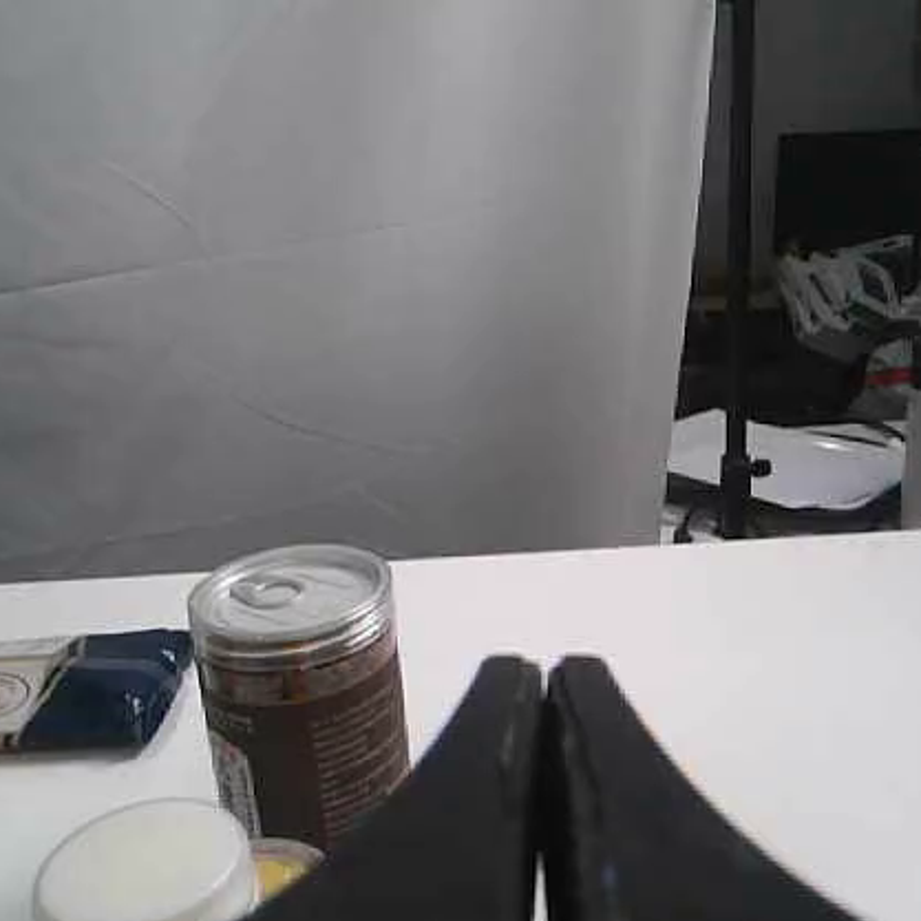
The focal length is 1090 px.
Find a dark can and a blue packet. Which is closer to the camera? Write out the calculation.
Dark can: at (297, 694), depth ≈ 37.8 cm
Blue packet: at (67, 683), depth ≈ 54.7 cm
Compare the depths: 37.8 < 54.7
Answer: dark can
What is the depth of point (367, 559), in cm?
41.5
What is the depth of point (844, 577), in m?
0.67
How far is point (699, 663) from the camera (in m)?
0.58
